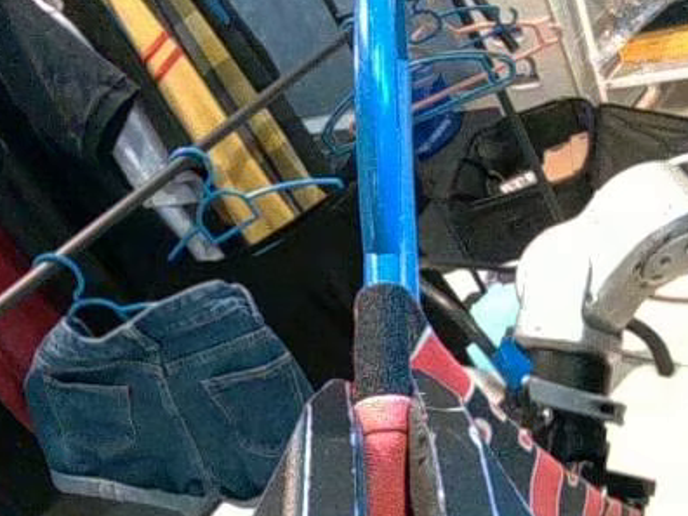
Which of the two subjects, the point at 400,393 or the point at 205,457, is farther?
the point at 205,457

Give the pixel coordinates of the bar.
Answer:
(374, 120)

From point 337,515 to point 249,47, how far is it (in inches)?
36.35

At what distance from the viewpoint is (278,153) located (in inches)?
36.24

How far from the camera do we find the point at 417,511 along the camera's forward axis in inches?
3.07

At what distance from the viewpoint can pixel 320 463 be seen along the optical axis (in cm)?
7.8

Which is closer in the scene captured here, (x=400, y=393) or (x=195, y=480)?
(x=400, y=393)

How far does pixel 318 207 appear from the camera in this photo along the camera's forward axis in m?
0.908

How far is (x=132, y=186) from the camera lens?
98.0 centimetres

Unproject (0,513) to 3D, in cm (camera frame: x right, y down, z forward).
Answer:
(-41.7, 31.0, 82.7)

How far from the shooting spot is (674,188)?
0.343 meters

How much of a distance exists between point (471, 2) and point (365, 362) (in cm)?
127.7

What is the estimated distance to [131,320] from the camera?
0.793m

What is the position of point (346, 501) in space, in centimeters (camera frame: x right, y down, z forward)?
(0.0, 2.6, 7.3)

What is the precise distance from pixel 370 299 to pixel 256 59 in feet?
2.851

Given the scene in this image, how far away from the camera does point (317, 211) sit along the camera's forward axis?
2.971 feet

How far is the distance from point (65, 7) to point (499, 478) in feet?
3.064
